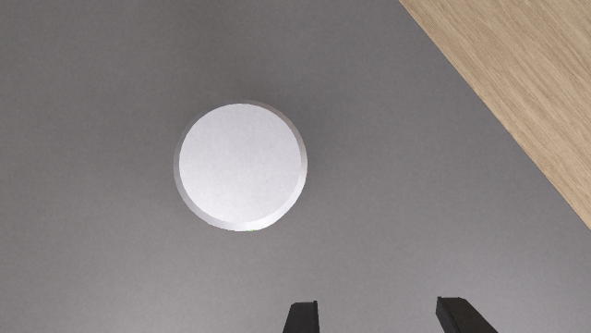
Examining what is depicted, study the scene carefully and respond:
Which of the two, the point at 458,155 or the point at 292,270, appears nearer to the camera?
the point at 292,270

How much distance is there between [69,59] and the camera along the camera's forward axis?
0.323 metres

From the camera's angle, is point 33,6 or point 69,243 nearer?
point 69,243

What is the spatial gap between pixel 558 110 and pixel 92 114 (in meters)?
1.385

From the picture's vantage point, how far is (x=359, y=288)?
31.1cm

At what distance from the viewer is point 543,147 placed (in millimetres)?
1219

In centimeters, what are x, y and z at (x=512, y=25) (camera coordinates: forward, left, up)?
(128.3, -72.4, 47.1)

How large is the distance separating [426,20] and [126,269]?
4.085 ft

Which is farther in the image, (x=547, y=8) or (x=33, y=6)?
(x=547, y=8)

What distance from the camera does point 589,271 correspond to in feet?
1.076

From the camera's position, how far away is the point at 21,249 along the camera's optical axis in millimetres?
296

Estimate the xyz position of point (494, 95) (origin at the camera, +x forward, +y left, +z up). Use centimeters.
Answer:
(123.5, -64.1, 22.7)

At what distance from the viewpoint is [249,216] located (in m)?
0.205

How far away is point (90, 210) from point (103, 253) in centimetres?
3.6

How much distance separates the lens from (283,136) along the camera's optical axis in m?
0.213

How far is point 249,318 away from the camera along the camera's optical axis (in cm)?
30.0

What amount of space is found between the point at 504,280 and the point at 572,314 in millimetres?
63
